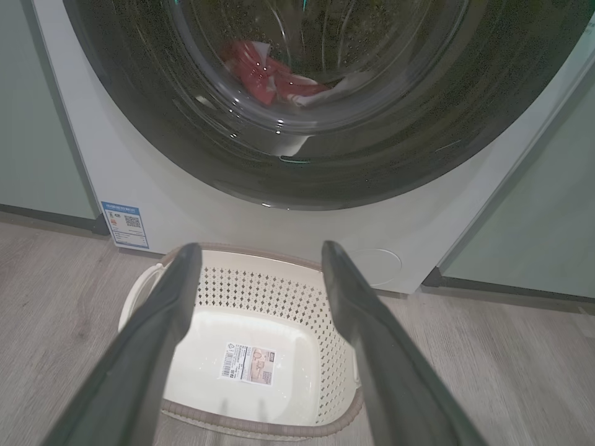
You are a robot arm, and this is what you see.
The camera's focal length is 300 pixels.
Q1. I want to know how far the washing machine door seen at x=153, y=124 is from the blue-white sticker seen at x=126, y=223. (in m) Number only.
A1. 0.258

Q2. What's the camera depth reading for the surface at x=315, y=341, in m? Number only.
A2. 0.542

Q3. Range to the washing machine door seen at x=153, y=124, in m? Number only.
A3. 0.374

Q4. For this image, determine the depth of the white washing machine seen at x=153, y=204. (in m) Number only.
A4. 0.510

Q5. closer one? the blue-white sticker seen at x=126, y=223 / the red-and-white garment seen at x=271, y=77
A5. red-and-white garment

